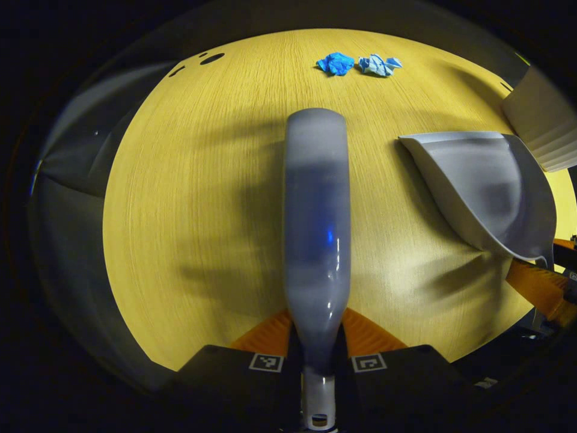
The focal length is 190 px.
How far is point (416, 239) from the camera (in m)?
0.15
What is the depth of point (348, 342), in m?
0.08
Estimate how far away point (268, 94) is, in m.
0.17
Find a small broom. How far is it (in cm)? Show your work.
Position in the image: (317, 216)
Endpoints: (285, 270), (350, 270)
Size in pixels = 350 - 285 = 65 px
Actual size ~ 3.9 cm
Distance from the camera = focal length * actual size / size in pixels = 190 * 3.9 / 65 = 11.4 cm
